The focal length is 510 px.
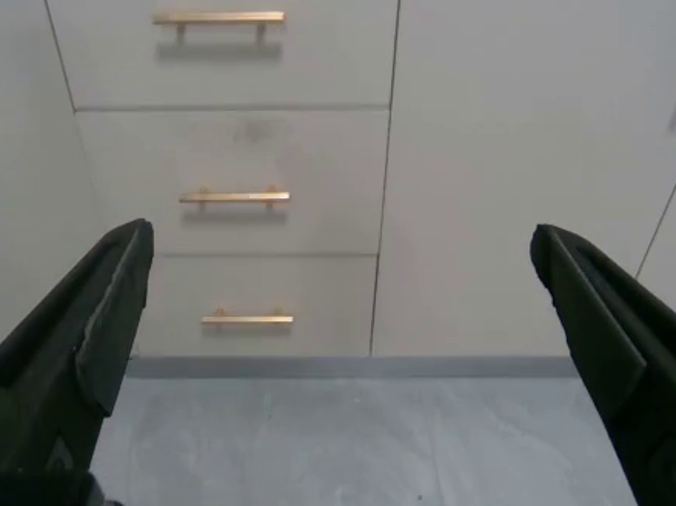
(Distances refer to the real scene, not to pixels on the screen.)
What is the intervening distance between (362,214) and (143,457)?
1.822ft

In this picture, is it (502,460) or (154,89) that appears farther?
(502,460)

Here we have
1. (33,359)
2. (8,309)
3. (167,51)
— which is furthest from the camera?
(8,309)

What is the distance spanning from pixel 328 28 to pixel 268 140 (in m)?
0.158

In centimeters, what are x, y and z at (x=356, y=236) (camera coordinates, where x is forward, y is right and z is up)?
(75.4, 2.6, 2.5)

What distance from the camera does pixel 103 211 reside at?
0.704m

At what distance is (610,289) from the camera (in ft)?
0.337

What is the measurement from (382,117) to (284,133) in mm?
128

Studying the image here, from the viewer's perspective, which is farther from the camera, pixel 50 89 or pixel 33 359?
pixel 50 89

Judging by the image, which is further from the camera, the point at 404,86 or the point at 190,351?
the point at 190,351

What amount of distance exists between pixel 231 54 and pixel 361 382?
61.5 cm

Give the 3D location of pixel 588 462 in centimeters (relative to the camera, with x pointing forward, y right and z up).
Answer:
(86.6, 42.0, -35.3)

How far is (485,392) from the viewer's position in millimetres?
934

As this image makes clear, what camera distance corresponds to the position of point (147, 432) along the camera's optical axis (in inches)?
34.00

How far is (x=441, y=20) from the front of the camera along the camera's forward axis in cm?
57.9

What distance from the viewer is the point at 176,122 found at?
629 millimetres

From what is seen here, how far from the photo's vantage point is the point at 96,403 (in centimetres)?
8.8

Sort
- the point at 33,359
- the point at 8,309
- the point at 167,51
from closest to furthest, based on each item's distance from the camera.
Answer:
the point at 33,359, the point at 167,51, the point at 8,309

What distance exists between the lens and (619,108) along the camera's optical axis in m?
0.661

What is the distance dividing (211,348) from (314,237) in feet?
1.003

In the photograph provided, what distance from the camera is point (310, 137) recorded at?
0.654 m

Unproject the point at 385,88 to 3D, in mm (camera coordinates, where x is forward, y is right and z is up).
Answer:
(622, 58, 203)

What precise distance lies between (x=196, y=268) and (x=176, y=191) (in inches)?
5.48
